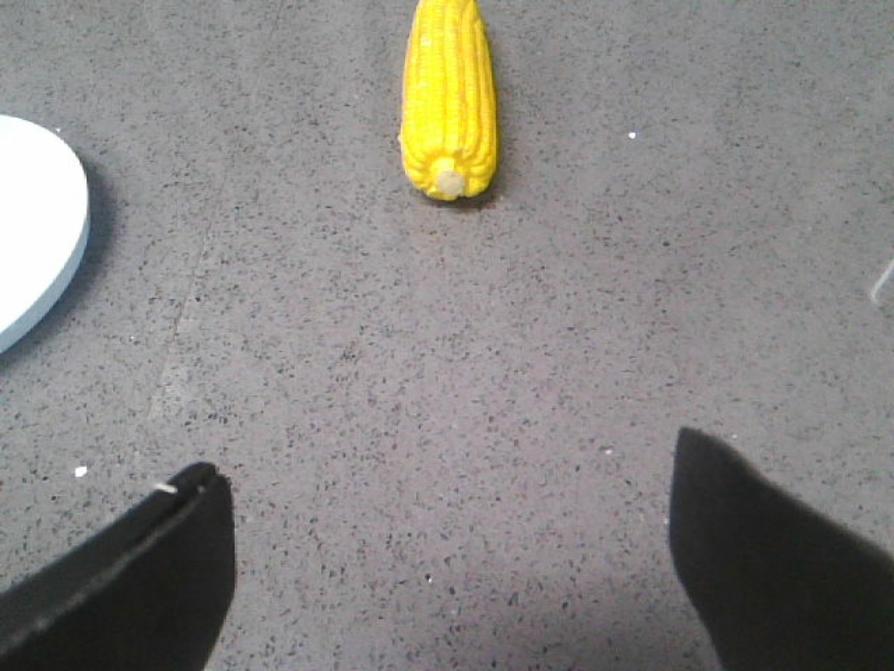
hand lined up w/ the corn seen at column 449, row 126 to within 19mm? no
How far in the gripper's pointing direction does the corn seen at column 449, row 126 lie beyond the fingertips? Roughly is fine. 253mm
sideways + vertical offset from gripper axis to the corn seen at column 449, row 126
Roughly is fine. 2mm left / 41mm up
